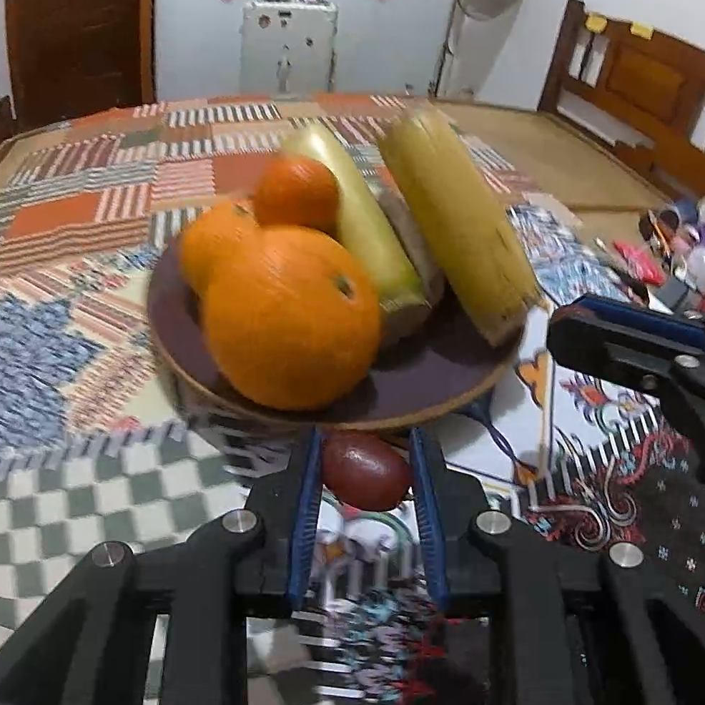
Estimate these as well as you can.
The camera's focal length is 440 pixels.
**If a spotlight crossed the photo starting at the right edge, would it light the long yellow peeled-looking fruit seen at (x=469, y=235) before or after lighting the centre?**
Before

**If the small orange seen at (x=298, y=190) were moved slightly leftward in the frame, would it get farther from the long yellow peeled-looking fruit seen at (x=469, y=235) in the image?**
Yes

